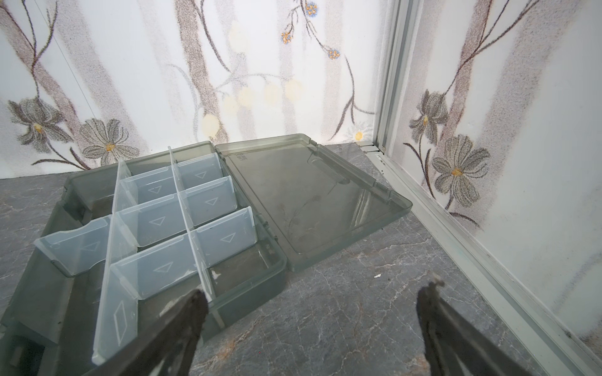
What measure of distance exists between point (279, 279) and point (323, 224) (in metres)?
0.112

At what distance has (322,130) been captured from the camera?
517mm

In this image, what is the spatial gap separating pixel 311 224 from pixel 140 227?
204 millimetres

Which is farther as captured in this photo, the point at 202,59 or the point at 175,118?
the point at 175,118

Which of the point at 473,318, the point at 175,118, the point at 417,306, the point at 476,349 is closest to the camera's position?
the point at 476,349

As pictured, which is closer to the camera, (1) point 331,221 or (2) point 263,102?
(1) point 331,221

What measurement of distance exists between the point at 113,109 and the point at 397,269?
556 millimetres

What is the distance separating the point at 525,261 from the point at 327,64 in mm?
439

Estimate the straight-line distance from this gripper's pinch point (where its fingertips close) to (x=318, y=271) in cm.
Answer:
14.9

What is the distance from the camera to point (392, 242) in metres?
0.266

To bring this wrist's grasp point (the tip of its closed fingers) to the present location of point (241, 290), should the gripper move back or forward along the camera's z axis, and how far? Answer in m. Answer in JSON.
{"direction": "forward", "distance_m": 0.076}

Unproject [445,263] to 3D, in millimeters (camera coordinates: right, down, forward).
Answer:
(155, 89, 242)

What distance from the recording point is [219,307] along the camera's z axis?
0.161m

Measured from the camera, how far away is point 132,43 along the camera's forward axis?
0.373m

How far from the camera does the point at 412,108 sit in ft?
1.424

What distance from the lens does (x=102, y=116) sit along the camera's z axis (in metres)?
0.414

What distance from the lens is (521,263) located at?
0.871 feet

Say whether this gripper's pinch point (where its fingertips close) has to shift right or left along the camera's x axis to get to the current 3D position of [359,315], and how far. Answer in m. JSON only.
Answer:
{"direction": "right", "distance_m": 0.048}

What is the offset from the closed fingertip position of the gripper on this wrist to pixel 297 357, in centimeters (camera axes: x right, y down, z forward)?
(-0.9, 8.6, 8.0)

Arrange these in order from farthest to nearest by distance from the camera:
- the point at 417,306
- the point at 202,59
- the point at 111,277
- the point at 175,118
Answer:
the point at 175,118, the point at 202,59, the point at 111,277, the point at 417,306

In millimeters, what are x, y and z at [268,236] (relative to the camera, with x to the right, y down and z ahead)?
(-40, 53, 214)

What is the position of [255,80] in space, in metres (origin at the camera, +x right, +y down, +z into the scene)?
(-0.110, -0.194, 0.438)

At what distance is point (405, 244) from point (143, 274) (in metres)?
0.280

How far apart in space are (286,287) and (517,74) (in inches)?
13.64

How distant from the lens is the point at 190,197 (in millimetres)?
264

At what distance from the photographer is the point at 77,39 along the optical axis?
14.02 inches

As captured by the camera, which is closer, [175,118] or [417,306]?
[417,306]
